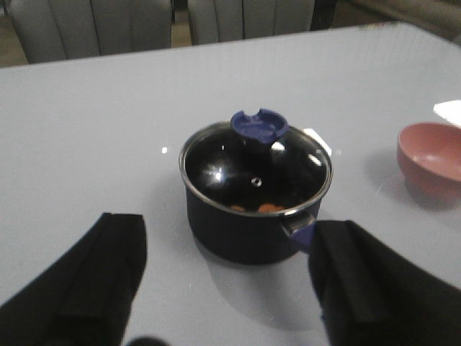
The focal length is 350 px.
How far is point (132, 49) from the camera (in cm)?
125.9
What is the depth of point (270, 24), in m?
1.35
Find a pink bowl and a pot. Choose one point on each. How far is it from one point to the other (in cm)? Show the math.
Pink bowl: pixel (429, 145), depth ≈ 53.0 cm
Pot: pixel (239, 214), depth ≈ 33.5 cm
Difference in the image plane ≈ 29.6 cm
Depth difference = 53.0 − 33.5 = 19.5 cm
Straight-line distance = √(difference in the image plane² + depth difference²) = √(29.6² + 19.5²) = 35.4 cm
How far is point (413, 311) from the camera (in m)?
0.07
